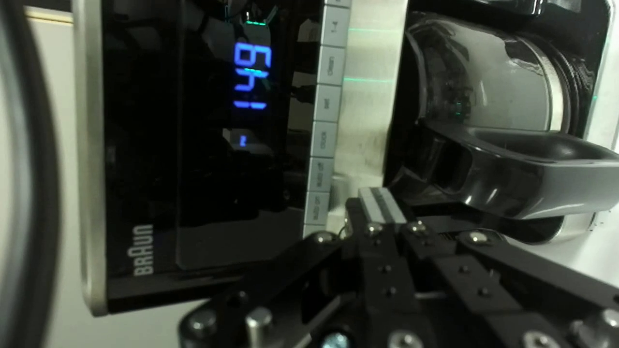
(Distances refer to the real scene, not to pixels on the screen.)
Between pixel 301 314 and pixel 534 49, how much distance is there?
0.845ft

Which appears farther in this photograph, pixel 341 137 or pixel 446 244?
pixel 341 137

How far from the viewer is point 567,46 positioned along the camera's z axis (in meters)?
0.27

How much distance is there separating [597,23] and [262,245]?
0.28 metres

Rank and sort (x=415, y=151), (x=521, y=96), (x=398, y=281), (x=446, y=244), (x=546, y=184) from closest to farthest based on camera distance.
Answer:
(x=398, y=281)
(x=446, y=244)
(x=546, y=184)
(x=415, y=151)
(x=521, y=96)

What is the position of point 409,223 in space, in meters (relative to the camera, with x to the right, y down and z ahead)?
(0.038, 0.018, 0.134)

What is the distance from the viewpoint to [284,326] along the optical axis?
0.10 m

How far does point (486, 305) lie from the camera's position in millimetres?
86

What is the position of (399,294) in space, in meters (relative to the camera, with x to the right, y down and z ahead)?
(0.023, 0.030, 0.090)

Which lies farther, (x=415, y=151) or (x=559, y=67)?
(x=559, y=67)

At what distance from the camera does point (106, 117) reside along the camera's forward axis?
0.411 ft

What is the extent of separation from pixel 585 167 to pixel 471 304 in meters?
0.14

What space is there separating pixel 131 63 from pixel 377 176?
122 mm

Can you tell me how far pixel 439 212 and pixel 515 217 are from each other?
0.11 metres

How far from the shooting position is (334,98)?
163 millimetres

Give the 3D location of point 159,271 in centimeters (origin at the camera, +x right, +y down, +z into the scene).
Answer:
(-6.2, 4.0, 14.7)

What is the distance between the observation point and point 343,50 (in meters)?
0.16

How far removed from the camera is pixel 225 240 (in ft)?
0.52

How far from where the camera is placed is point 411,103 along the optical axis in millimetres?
204

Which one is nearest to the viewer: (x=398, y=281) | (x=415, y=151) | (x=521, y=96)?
(x=398, y=281)

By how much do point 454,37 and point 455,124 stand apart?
6.5 cm

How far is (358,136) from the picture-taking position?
0.573ft
